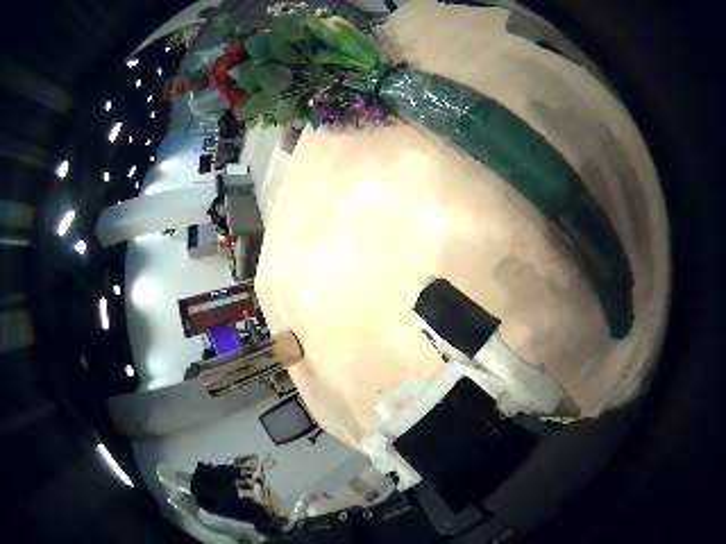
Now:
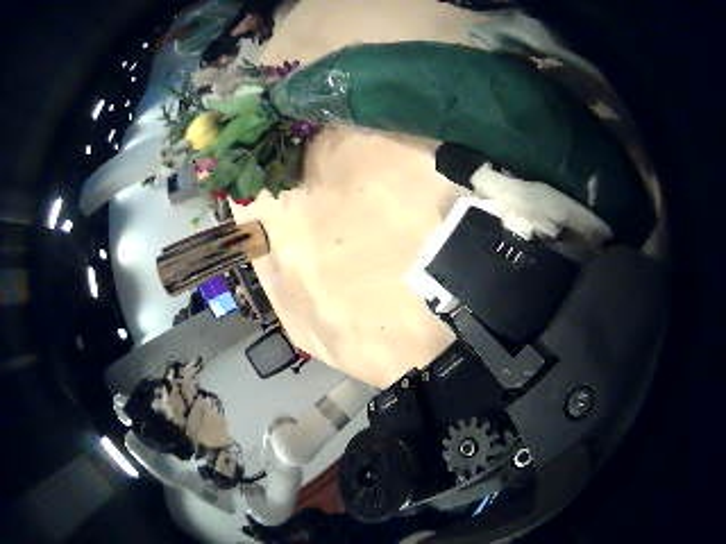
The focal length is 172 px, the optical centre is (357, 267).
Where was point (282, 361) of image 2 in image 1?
[298, 430]
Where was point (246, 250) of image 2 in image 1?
[281, 360]
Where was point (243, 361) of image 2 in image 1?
[257, 425]
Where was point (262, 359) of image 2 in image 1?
[277, 426]
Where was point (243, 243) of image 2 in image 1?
[281, 357]
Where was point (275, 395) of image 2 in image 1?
[290, 461]
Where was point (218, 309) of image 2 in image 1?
hidden
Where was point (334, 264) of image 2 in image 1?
[373, 400]
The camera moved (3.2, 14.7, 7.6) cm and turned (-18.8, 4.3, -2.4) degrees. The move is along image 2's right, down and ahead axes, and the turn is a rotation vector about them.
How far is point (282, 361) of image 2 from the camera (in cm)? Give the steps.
In image 1: (298, 430)
Lens distortion: too large to triangulate
Depth ≈ 167.6 cm
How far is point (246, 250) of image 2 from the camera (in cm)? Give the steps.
In image 1: (281, 360)
Lens distortion: too large to triangulate
Depth ≈ 37.4 cm
